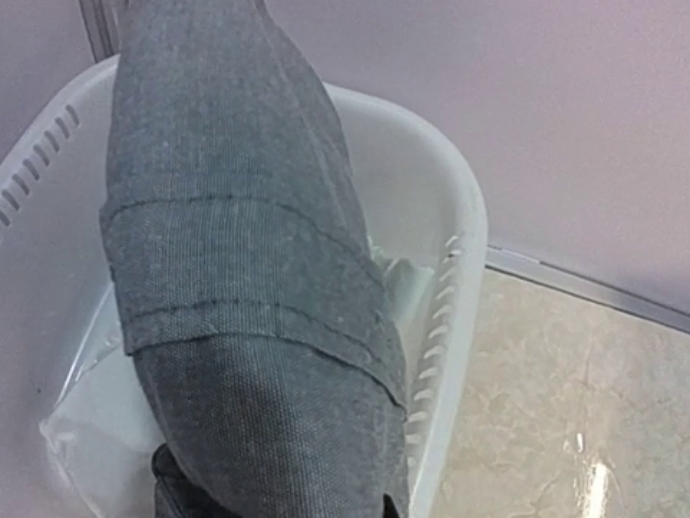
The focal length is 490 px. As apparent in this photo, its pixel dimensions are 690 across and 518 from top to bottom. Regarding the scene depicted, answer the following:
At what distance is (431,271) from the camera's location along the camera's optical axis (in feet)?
0.944

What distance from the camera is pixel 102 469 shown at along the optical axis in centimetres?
28.5

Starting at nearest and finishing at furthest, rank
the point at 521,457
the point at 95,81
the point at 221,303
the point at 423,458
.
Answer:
1. the point at 221,303
2. the point at 423,458
3. the point at 95,81
4. the point at 521,457

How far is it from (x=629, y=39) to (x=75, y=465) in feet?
1.473

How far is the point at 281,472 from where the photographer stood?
0.247 ft

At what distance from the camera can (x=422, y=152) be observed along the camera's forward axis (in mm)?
308

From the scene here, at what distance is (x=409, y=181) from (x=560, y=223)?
0.166 meters

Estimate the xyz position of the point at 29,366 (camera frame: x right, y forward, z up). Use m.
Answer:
(-0.221, 0.287, -0.075)

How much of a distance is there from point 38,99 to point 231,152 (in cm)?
26.0

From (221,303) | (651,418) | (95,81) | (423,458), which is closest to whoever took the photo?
(221,303)

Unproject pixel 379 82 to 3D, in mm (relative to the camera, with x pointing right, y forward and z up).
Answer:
(24, 323, 122)

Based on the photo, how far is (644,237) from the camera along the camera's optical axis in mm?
384

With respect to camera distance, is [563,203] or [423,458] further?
[563,203]

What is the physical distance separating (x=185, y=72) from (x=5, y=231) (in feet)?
0.722

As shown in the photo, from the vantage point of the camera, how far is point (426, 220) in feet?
1.053

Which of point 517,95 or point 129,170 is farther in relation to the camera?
point 517,95

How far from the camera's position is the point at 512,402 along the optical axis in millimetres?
389

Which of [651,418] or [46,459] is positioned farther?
[651,418]

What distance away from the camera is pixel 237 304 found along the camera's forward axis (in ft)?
0.289

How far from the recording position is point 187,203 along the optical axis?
0.093m

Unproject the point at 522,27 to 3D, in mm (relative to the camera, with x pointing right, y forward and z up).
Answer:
(105, 255, 137)

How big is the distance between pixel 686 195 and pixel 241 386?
388mm

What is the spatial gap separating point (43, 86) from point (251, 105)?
0.257 metres
